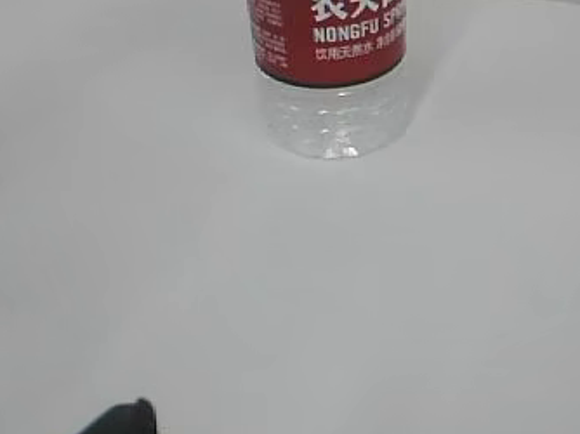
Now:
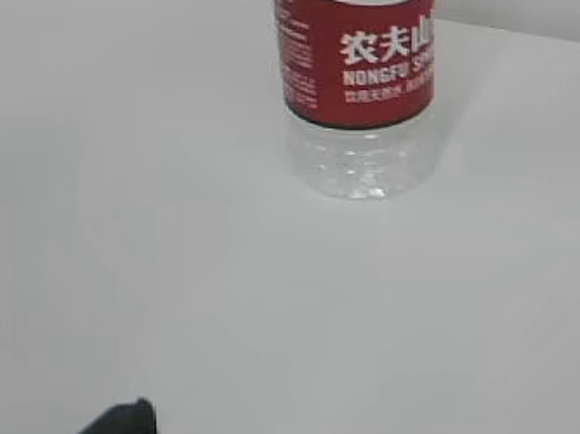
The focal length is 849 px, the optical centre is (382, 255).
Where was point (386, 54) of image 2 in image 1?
[356, 10]
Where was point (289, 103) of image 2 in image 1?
[260, 63]
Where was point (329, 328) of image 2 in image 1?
[305, 286]
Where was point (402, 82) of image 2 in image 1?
[372, 38]
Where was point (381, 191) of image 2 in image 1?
[354, 150]
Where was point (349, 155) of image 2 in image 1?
[322, 114]
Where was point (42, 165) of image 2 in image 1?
[12, 131]
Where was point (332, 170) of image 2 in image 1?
[306, 130]
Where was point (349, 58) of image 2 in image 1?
[319, 14]
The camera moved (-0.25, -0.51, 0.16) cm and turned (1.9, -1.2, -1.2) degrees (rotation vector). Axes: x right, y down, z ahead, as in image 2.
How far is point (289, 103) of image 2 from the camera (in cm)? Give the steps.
In image 1: (260, 63)
Lens distortion: small
Corrected for the turn = (260, 63) rotated by (-1.9, 1.2, 1.2) degrees = (283, 91)
Disparity in y = 91 - 103 = -12 px
Pixels from centre = 91 - 255 = -164 px
Depth = (focal length * move down - pixels from centre * move ahead) / disparity = (849 * (-0.51) - (-164) * 0.16) / (-12) = (-432.99 - (-26.24)) / (-12) = -406.75 / (-12) = 33.9 cm
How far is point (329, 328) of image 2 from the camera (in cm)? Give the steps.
In image 1: (305, 286)
Lens distortion: small
Corrected for the turn = (305, 286) rotated by (-1.9, 1.2, 1.2) degrees = (322, 313)
Disparity in y = 313 - 328 = -15 px
Pixels from centre = 313 - 255 = 58 px
Depth = (focal length * move down - pixels from centre * move ahead) / disparity = (849 * (-0.51) - 58 * 0.16) / (-15) = (-432.99 - 9.28) / (-15) = -442.27 / (-15) = 29.5 cm
